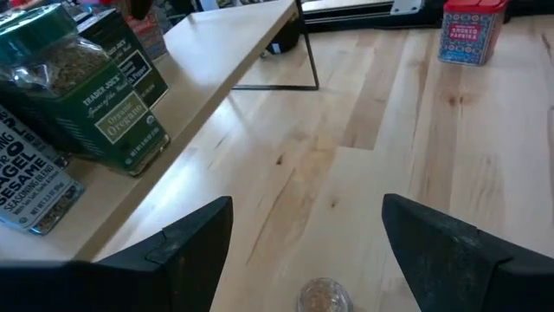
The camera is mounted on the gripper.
Is the spot at (454,201) or the small cork-topped jar at (322,297) the nearer one?

It's the small cork-topped jar at (322,297).

Using depth, how far is the spot at (407,216) from the small cork-topped jar at (322,297) (cm)?

approx 13.7 cm

Which of the spot at (407,216) or the spot at (268,48) is the shorter distance from the camera?

It looks like the spot at (407,216) is nearer.

Depth reading at the spot at (55,237) (cm)?

Its depth is about 18.5 cm.

60 cm — is the spot at (357,81) closer than that to the camera? Yes or no?

yes

What's the depth to the spot at (34,220) (cm)?

I'd estimate 18.1 cm.

Where along the depth axis is the spot at (405,125), counting from the camera (cm)?

Around 36.4 cm.

